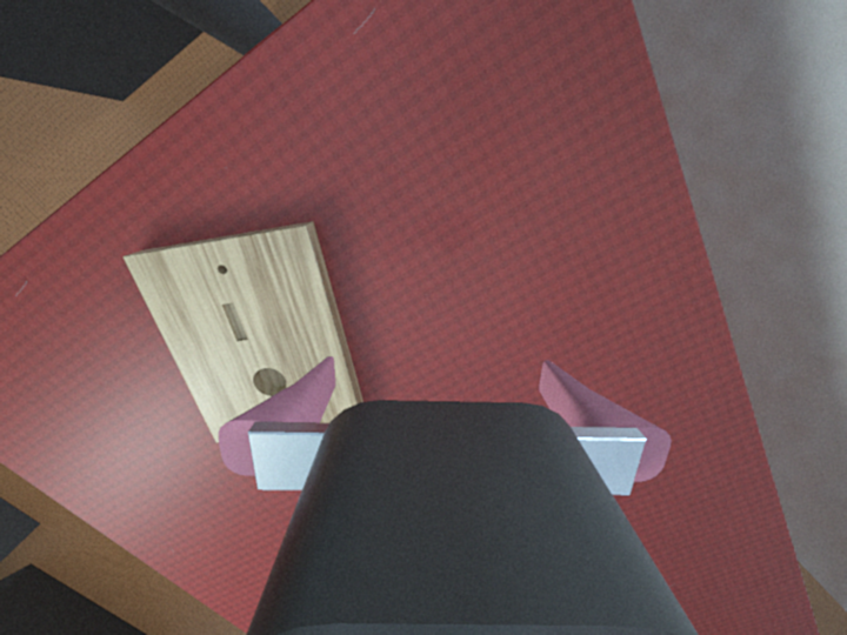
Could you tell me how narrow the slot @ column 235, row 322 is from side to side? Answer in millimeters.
10 mm
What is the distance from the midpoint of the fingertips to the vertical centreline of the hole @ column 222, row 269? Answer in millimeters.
155 mm
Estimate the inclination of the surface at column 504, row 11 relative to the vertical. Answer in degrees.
90°
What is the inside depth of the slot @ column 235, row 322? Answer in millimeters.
4 mm
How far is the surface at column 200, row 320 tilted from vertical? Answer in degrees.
90°
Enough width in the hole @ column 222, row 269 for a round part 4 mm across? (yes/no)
yes
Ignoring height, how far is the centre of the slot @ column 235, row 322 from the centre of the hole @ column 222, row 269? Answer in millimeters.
43 mm
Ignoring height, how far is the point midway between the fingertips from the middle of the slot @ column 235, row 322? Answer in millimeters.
156 mm
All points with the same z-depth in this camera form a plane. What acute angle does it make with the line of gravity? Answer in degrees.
67°
